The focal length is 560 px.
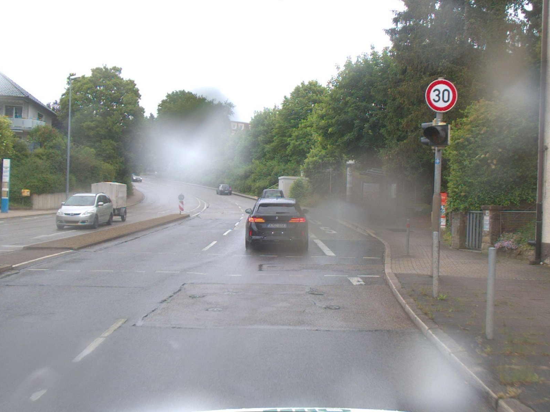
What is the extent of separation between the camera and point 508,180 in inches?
657

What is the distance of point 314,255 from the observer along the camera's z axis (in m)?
15.5

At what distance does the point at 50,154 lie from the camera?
4558cm

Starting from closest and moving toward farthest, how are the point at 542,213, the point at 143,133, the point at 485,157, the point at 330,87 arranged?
1. the point at 542,213
2. the point at 485,157
3. the point at 330,87
4. the point at 143,133

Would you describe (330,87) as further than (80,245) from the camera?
Yes

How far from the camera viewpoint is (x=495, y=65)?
33.3 feet

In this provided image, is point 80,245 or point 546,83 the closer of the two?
point 546,83

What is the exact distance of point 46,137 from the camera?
48455 millimetres

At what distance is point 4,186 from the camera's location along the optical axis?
36762 mm

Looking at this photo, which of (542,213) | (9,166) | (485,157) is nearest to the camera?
(542,213)

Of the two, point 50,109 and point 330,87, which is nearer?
point 330,87

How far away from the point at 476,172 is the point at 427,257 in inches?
147

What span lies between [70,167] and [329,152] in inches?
861

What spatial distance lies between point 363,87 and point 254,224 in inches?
1015

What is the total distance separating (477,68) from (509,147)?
6.98 m

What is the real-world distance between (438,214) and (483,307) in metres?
17.4

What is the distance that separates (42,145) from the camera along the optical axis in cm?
4873

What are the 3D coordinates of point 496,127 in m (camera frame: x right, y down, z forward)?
(6.71, -2.28, 16.80)

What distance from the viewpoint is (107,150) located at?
57.4 meters

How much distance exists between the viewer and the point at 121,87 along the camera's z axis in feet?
196

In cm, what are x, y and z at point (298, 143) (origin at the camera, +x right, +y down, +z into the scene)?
(317, -795, 7429)

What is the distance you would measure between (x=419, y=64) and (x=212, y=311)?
19.5 ft

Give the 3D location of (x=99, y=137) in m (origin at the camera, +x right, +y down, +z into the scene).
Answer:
(-18.70, -6.97, 59.07)
